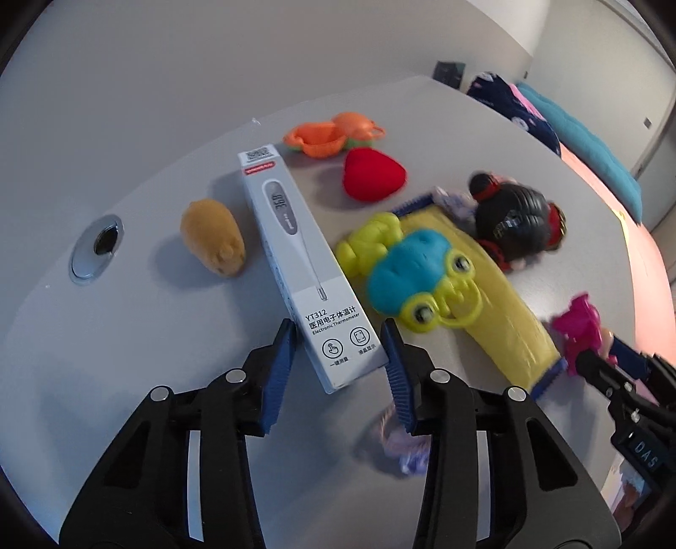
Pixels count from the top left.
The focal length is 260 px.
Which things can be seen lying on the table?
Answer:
Thermometer box, yellow packet, several small toys, brown lump, red rounded object
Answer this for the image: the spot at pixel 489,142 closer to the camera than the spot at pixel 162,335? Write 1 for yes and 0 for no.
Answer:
0
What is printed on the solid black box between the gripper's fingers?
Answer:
The box between the gripper's fingers is white, not black, and it's printed with a picture of a thermometer.
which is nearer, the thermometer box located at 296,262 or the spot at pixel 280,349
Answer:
the spot at pixel 280,349
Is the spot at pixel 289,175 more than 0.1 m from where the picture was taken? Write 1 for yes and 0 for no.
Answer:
1
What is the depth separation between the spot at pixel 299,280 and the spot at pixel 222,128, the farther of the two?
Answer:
0.096 m
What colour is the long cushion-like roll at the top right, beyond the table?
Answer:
Teal blue
